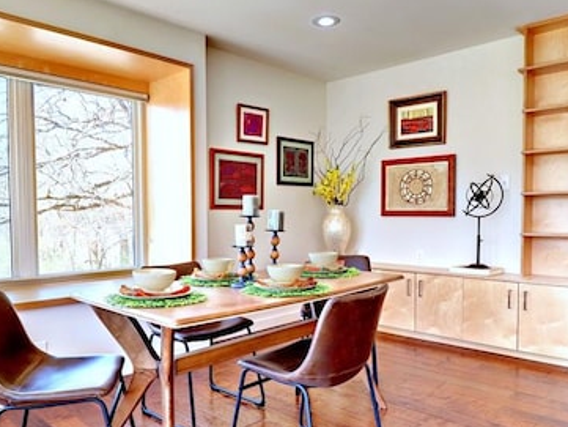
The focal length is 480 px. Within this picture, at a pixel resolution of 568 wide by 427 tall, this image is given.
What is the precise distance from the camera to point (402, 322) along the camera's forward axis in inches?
166

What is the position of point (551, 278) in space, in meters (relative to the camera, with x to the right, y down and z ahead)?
(2.09, 0.51, 3.63)

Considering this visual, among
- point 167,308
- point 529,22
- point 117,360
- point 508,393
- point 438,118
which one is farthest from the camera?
point 438,118

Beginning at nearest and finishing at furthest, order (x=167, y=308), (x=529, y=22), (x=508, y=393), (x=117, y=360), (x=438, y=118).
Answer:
(x=167, y=308), (x=117, y=360), (x=508, y=393), (x=529, y=22), (x=438, y=118)

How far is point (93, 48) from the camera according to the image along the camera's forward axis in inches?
125

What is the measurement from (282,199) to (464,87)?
1.93 meters

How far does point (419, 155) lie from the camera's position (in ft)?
14.8

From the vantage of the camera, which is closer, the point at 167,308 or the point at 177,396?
the point at 167,308

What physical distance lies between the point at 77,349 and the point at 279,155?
2.49 m

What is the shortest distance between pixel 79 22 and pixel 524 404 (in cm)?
355

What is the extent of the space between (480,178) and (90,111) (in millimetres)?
3220

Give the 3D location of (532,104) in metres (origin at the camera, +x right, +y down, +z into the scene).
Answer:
(1.97, -0.85, 3.77)

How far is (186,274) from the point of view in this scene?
2878mm

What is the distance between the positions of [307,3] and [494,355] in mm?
2953

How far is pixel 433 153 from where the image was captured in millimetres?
4405

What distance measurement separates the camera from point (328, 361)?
1840 mm

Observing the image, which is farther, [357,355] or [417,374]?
[417,374]

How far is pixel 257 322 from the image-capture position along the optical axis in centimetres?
430

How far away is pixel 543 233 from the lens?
3.61 metres

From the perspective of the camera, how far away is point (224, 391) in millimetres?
2972

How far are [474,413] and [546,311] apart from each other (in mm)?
1259

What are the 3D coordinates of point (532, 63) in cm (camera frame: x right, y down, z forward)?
(193, -115, 371)
